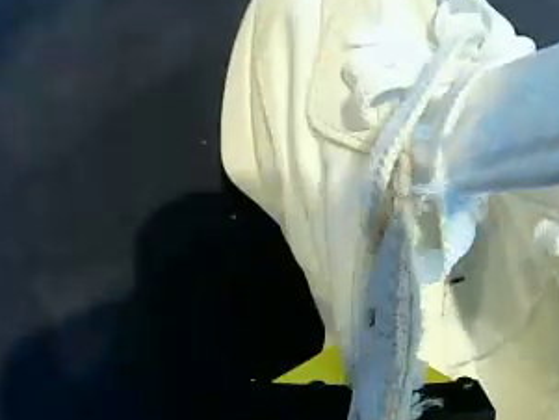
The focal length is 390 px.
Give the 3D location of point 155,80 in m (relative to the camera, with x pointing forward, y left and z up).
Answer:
(0.206, 0.073, 0.070)

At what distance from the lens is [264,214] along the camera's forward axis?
0.20m

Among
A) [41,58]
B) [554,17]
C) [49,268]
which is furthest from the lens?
[554,17]

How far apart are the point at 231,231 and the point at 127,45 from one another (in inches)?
5.02

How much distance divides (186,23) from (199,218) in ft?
0.39

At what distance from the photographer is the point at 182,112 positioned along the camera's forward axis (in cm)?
20.3

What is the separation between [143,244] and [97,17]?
0.15m

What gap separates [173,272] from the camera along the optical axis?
0.612ft

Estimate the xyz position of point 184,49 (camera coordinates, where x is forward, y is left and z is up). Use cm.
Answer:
(21.1, 5.8, 9.1)

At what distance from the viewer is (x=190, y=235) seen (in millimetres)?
191

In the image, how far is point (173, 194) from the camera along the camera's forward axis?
19.4 cm

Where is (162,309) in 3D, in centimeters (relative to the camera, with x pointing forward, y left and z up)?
(18.2, 5.8, -4.8)

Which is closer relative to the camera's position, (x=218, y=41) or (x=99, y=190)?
(x=99, y=190)

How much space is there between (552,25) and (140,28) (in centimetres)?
33.0

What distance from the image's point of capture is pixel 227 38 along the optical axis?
215 mm

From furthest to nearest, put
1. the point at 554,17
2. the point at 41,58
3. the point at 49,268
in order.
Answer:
1. the point at 554,17
2. the point at 41,58
3. the point at 49,268

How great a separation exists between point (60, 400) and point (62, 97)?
0.16m

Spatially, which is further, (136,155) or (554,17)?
(554,17)

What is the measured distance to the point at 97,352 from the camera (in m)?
0.17

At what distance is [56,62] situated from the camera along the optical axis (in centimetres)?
20.2

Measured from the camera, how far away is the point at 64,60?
7.99 inches

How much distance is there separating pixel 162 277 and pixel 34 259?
0.247ft
